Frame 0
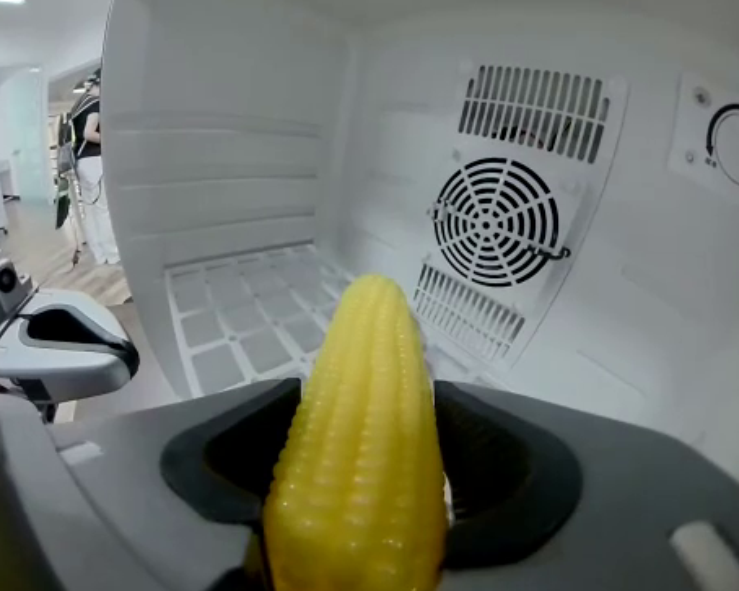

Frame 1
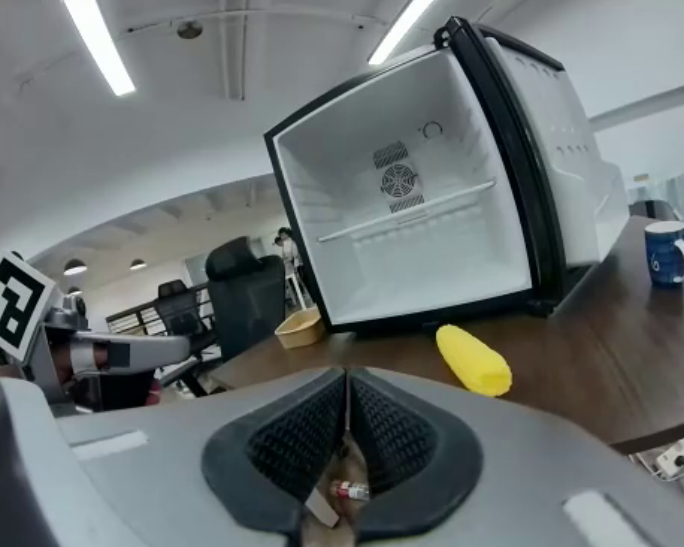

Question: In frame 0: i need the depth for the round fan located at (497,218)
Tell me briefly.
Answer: 15.0 cm, roughly.

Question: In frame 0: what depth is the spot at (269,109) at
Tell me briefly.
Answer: The camera is 16.2 cm from the spot at (269,109).

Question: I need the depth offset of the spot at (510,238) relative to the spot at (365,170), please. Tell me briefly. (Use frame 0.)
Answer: -7.4 cm.

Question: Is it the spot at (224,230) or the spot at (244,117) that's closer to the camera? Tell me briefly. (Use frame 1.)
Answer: The spot at (244,117) is nearer the lens.

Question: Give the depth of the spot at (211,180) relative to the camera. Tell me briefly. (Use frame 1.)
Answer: It's about 281.4 cm away.

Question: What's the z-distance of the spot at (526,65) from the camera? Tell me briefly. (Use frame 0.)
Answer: About 9.9 cm.

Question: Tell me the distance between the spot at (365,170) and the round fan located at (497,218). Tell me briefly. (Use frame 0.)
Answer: roughly 13.7 cm

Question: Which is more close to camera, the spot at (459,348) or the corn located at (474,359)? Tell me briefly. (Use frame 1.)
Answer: The corn located at (474,359) sits closer.

